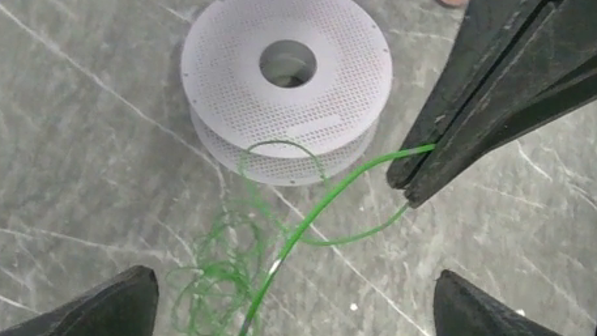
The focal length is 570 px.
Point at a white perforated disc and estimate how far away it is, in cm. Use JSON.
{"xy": [319, 113], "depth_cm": 51.9}
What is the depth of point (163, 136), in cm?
57.2
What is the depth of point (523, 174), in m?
0.590
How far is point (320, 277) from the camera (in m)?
0.535
